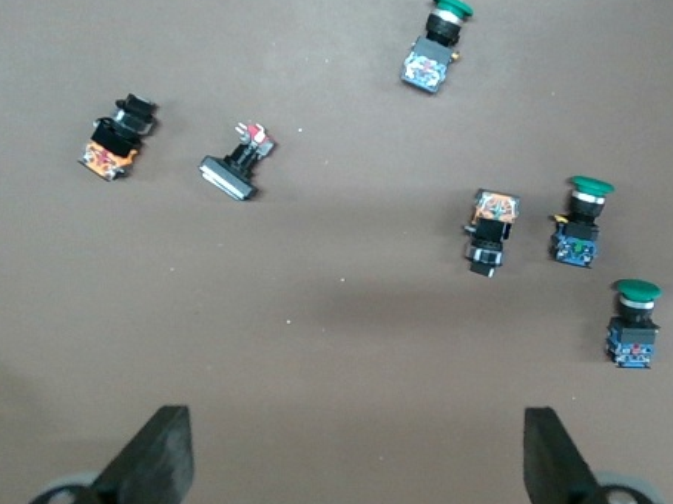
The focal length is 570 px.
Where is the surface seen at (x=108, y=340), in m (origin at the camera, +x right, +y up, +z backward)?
(-0.219, -0.085, -0.576)

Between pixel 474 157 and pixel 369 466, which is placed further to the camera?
pixel 369 466

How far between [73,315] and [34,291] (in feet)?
0.138

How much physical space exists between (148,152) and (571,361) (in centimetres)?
44.2

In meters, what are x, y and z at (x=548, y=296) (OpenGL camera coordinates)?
(0.199, -0.042, -0.526)

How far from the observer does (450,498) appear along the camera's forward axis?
1.902 feet

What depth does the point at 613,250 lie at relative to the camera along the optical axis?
1.677ft

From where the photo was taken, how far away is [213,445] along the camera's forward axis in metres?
0.590

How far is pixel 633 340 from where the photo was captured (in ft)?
1.646

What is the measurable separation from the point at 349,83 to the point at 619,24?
241 millimetres

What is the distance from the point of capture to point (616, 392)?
54.1 cm

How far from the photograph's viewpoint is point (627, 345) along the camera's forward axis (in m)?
0.504

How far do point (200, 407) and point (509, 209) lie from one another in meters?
0.354

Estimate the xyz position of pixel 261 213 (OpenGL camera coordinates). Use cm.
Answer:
(-6.9, 3.6, -53.4)

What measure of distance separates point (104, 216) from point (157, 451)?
17.86 inches

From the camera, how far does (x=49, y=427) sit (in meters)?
0.602

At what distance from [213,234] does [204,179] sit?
0.051 m

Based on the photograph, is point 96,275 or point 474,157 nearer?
point 474,157

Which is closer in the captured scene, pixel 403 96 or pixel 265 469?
pixel 403 96

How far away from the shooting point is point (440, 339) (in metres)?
0.545

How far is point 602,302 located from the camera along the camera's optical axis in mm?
523
